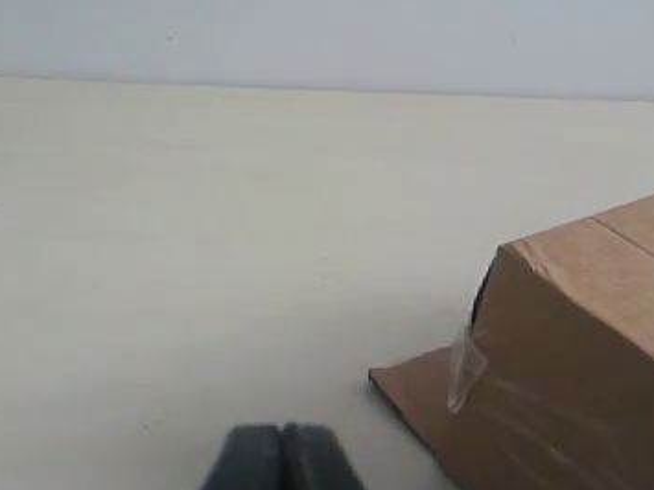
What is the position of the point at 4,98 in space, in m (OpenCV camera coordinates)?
(-0.218, -0.099, 0.607)

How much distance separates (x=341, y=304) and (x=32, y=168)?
214 mm

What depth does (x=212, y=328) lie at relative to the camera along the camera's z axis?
42.1 centimetres

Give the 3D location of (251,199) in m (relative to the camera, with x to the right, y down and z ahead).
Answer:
(-0.044, -0.026, 0.526)

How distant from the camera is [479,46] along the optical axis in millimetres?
678

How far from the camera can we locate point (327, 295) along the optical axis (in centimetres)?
45.4

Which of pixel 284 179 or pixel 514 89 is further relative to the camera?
pixel 514 89

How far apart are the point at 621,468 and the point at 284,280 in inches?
8.48

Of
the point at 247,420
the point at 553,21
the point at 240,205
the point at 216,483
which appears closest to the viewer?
the point at 216,483

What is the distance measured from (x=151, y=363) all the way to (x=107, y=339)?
0.027m

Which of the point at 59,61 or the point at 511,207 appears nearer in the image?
the point at 511,207

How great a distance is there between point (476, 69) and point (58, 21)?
30.6 centimetres

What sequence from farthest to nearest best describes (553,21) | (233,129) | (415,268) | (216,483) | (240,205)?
(553,21)
(233,129)
(240,205)
(415,268)
(216,483)

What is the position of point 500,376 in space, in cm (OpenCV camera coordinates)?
(6.0, 4.6, 31.9)

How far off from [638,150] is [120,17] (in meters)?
0.369

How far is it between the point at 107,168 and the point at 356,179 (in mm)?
151

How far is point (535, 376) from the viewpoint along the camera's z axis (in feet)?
1.003

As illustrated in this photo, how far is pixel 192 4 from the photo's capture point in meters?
0.625

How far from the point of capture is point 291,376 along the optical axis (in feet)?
1.309

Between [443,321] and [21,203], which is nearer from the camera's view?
[443,321]

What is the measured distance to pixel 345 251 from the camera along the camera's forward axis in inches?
19.30

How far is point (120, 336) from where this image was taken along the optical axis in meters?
0.409

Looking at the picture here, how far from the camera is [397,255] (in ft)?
1.614
